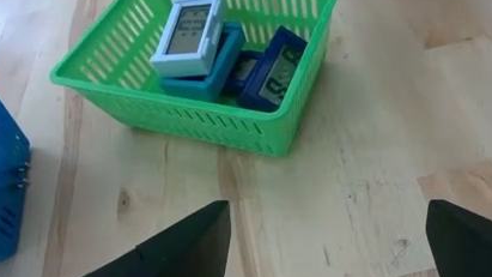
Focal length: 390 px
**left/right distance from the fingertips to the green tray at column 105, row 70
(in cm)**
13.7 to the left

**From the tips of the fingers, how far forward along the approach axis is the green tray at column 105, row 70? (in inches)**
6.3

